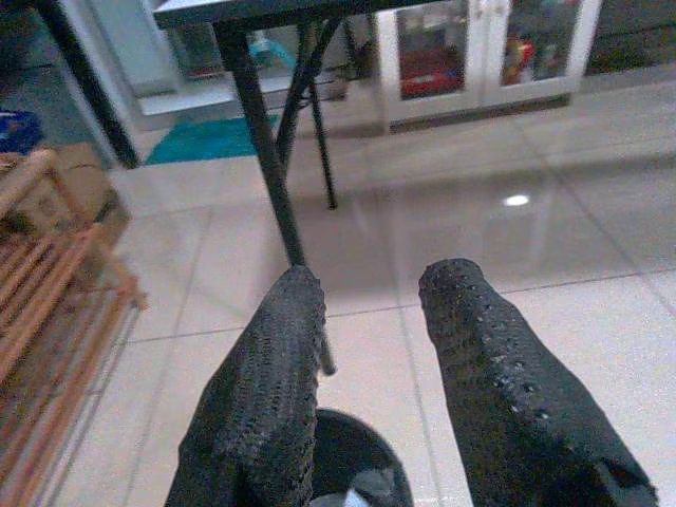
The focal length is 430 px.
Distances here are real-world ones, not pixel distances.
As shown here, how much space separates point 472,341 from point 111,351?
1.151m

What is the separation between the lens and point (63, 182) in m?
0.905

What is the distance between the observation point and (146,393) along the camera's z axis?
3.072ft

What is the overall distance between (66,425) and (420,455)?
27.79 inches

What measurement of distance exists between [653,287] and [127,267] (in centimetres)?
135.5

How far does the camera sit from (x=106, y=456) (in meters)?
0.848

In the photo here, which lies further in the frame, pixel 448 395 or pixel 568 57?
pixel 568 57

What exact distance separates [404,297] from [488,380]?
98.6 cm

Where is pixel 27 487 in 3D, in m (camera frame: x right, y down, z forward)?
(-0.561, 0.427, 0.770)

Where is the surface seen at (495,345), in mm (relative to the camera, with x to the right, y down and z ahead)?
(23, 14, 63)

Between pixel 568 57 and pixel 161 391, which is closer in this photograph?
pixel 161 391

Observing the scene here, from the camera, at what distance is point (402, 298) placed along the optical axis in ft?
3.386

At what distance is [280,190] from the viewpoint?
2.168 feet

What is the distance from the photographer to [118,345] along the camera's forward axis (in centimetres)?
104.3

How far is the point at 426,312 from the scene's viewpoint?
3.68 inches

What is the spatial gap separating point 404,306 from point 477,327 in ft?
3.153

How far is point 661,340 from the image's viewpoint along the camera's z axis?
0.862 metres

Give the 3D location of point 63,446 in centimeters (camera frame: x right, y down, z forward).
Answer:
(-57.1, 40.5, 88.1)

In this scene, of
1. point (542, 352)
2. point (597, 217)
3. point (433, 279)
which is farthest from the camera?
point (597, 217)

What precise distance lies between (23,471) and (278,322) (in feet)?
3.403

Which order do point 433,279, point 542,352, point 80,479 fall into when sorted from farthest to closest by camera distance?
point 80,479, point 433,279, point 542,352

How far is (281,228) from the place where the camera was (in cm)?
69.3

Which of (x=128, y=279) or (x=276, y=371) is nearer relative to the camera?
(x=276, y=371)
